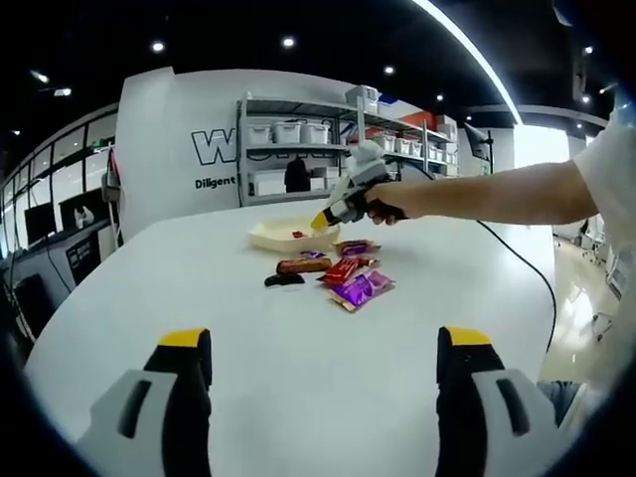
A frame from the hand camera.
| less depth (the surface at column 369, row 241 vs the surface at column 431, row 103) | The surface at column 369, row 241 |
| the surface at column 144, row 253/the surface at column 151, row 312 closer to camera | The surface at column 151, row 312 |
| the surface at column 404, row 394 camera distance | 11.3 cm |
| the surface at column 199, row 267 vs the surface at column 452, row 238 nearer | The surface at column 199, row 267 |
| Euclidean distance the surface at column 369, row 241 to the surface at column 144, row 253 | 54.7 cm |
